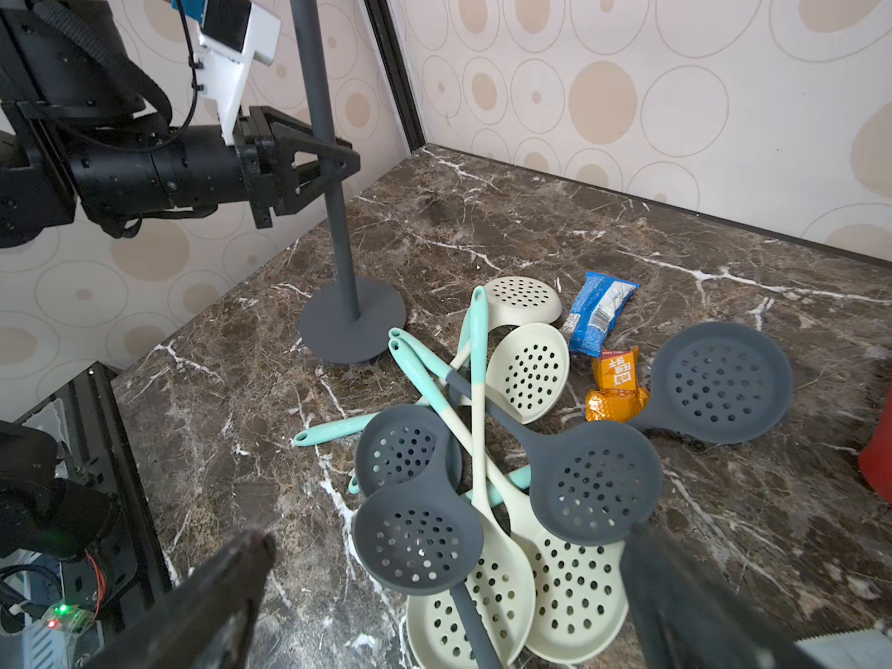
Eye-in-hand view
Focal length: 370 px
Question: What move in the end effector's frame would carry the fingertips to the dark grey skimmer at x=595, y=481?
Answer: Move 12 cm to the right, 15 cm down and 16 cm forward.

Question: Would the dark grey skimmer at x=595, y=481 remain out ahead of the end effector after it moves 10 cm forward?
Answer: yes

